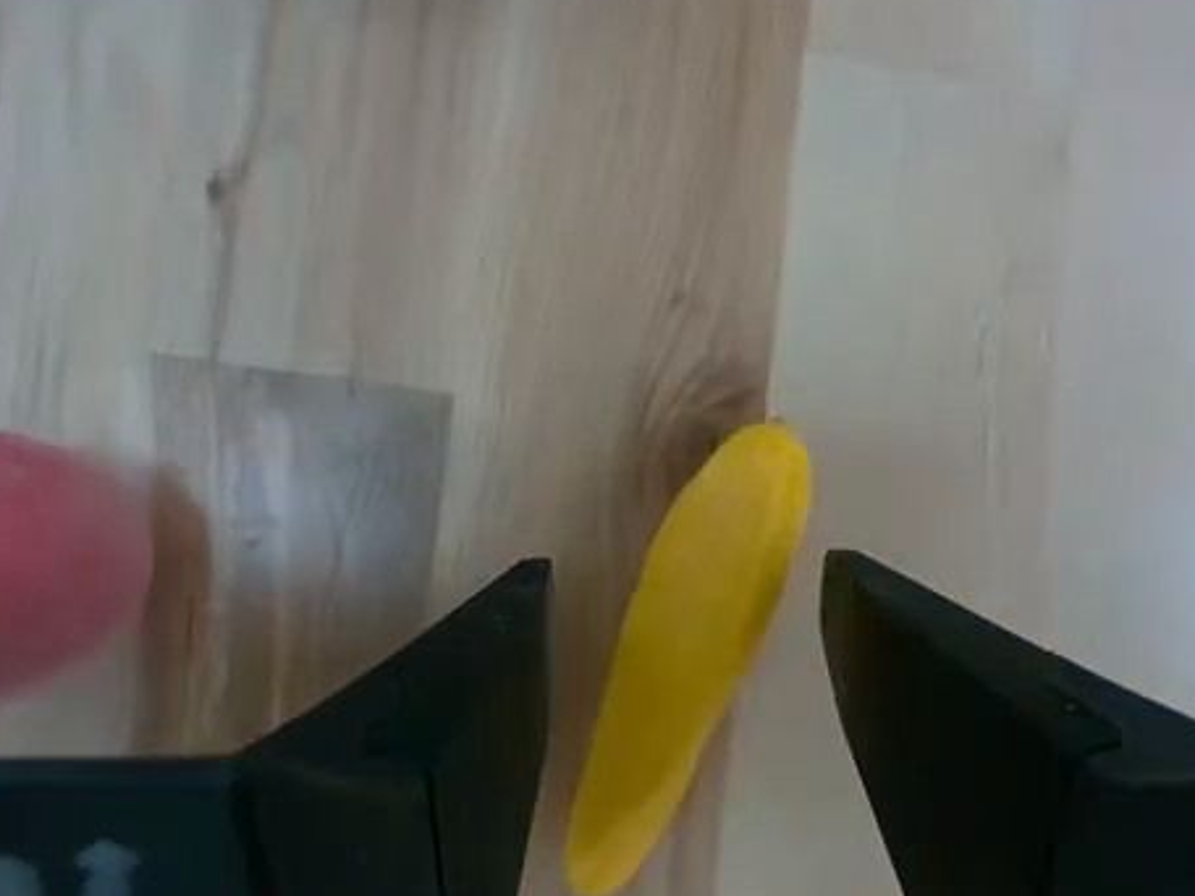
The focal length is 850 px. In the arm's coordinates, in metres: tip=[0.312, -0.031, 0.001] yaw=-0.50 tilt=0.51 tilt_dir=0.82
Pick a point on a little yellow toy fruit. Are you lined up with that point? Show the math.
Little yellow toy fruit: at (721, 548)
Where the gripper would land: (684, 591)
Error right in the image: about 0.003 m
Error up in the image: about 0.005 m
Image right, in the arm's axes = (cos(yaw), sin(yaw)) = (cos(-0.50), sin(-0.50)) = (0.878, -0.479)
Image up, in the arm's axes = (-sin(yaw), cos(yaw)) = (0.479, 0.878)
Move = error right * image right + error up * image up = 0.003 * (0.878, -0.479) + 0.005 * (0.479, 0.878) = (0.005, 0.003) m
New position = tip + move = (0.312, -0.031) + (0.005, 0.003) = (0.317, -0.028) m
Length of the move = sqrt(0.005^2 + 0.003^2) = 0.006 m
Lined up (within 0.02 m)? 0.006 < 0.02, so yes
